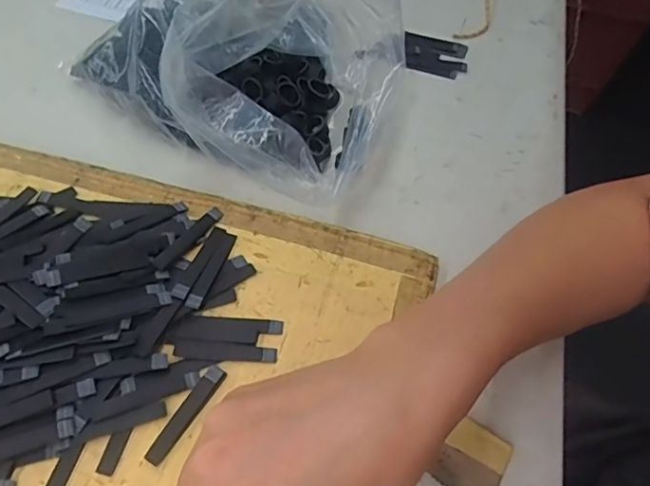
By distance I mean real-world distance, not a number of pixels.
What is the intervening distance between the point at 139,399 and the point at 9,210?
0.165 meters

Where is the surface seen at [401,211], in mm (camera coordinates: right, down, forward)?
(56, -23, 395)

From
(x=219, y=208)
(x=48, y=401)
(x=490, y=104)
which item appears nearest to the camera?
(x=48, y=401)

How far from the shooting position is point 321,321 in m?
0.332

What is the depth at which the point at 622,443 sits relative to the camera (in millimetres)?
437

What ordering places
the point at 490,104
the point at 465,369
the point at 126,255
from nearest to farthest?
the point at 465,369, the point at 126,255, the point at 490,104

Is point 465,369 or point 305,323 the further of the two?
point 305,323

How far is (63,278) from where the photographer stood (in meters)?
0.325

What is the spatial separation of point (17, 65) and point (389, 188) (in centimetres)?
58.9

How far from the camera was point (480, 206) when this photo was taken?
1.317ft

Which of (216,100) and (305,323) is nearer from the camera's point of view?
(305,323)

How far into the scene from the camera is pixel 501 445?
304mm

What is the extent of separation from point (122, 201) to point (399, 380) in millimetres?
250

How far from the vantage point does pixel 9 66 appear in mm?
710

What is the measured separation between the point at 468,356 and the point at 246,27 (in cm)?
27.5

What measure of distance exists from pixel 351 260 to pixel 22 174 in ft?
0.801

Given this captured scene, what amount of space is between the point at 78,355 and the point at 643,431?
1.414ft

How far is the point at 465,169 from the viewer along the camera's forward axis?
0.425 meters

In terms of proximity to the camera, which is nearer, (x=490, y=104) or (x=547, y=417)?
(x=547, y=417)

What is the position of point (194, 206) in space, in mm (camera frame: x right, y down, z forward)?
(-92, -26, 374)

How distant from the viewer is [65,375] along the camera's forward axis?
29.8 centimetres

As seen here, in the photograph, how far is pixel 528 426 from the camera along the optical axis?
12.20 inches

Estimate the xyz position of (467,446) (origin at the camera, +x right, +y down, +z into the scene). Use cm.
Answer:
(8.0, 11.5, 30.2)
